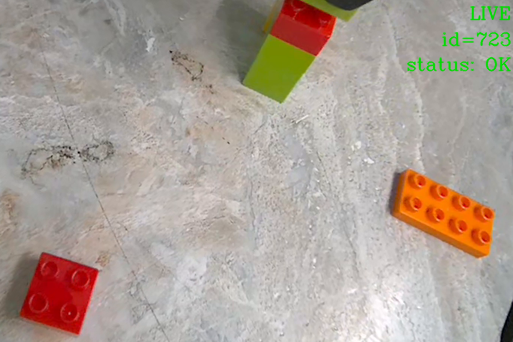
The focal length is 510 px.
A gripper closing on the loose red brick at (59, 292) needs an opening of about 0.03 m.
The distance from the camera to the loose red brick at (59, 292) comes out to 0.26 m.
